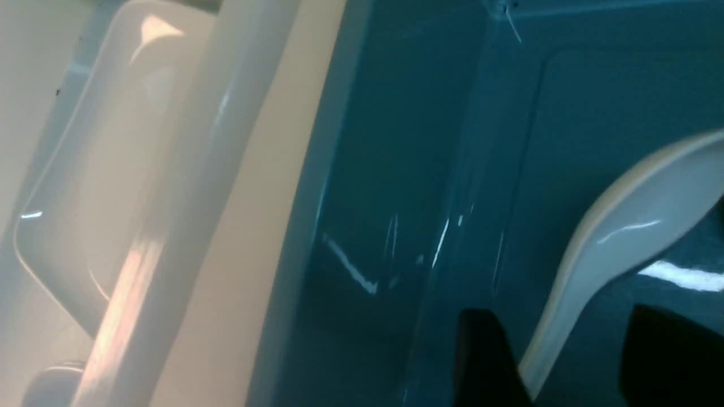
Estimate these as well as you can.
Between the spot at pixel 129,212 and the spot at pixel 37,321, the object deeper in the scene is the spot at pixel 37,321.
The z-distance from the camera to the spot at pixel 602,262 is 0.225m.
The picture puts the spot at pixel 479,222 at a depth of 0.263m.
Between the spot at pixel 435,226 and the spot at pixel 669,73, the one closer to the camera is the spot at pixel 669,73.
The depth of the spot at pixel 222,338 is 0.303m.
